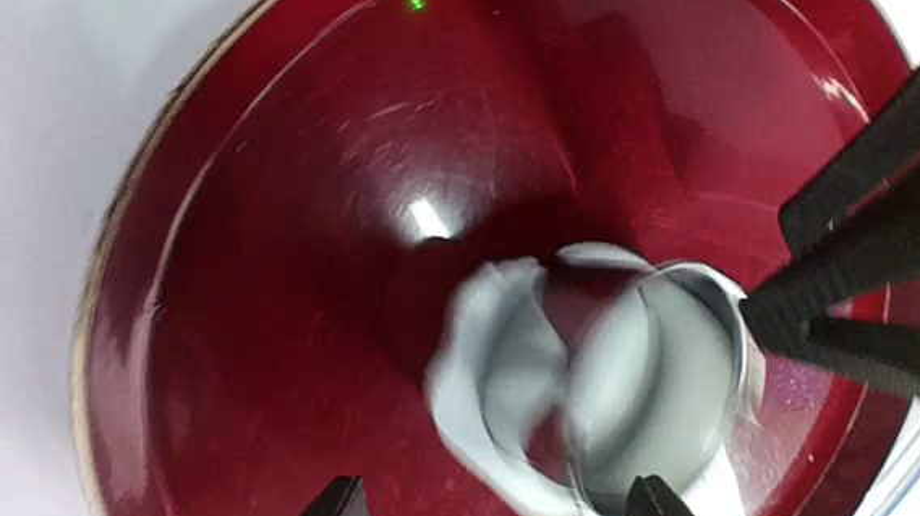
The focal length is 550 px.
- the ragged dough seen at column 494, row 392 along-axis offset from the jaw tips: 3.7 cm
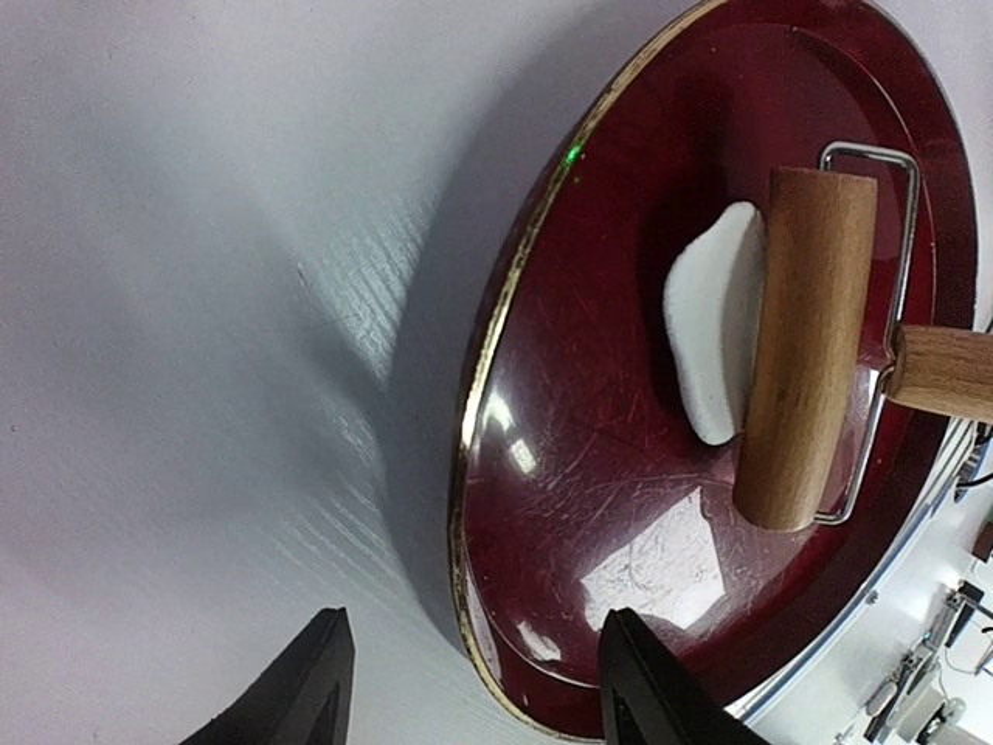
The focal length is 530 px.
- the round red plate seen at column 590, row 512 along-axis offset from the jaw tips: 5.6 cm
